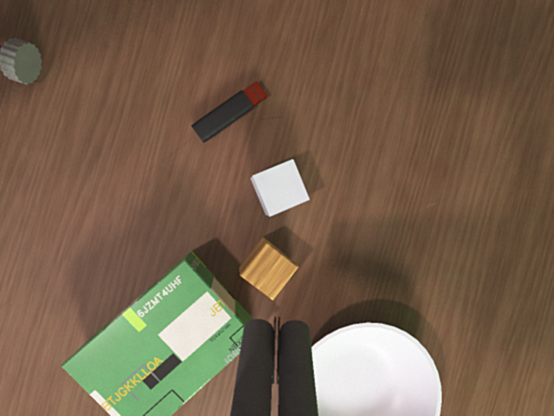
Along the camera's viewing axis, the plug at (228, 112) is 21 centimetres out.
The distance from the camera to the bolt at (20, 61) comes out to 19 centimetres.
As the crow flies, the spot at pixel (210, 138) to the plug at (228, 112) is 2 centimetres.
Along the camera's viewing axis, the block at (267, 268) is 20 centimetres out.
As far as I can tell, the bowl at (375, 373) is 23 centimetres from the camera.
